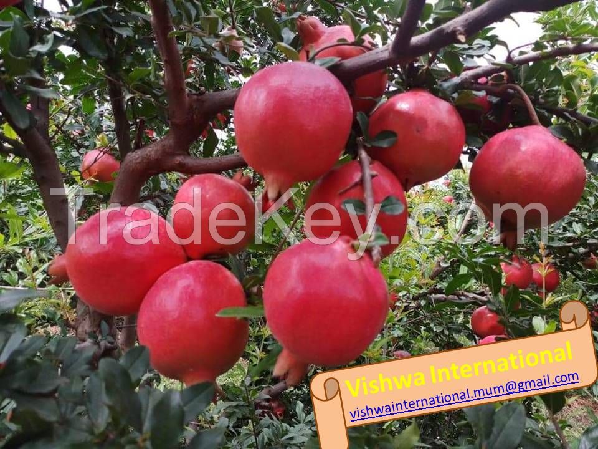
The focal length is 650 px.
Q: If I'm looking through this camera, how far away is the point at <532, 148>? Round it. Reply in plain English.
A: The estimated depth of the point at <532, 148> from the camera is 0.56 m.
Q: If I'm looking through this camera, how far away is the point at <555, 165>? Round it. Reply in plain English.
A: The estimated depth of the point at <555, 165> from the camera is 0.56 m.
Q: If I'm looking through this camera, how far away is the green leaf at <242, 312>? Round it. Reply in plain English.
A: The estimated depth of the green leaf at <242, 312> from the camera is 0.50 m.
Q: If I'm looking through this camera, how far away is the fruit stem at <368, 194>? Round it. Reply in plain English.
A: The estimated depth of the fruit stem at <368, 194> from the camera is 0.47 m.
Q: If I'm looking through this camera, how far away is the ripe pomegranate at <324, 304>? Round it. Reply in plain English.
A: The estimated depth of the ripe pomegranate at <324, 304> from the camera is 0.45 m.
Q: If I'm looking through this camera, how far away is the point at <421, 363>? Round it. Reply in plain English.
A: The estimated depth of the point at <421, 363> from the camera is 0.55 m.
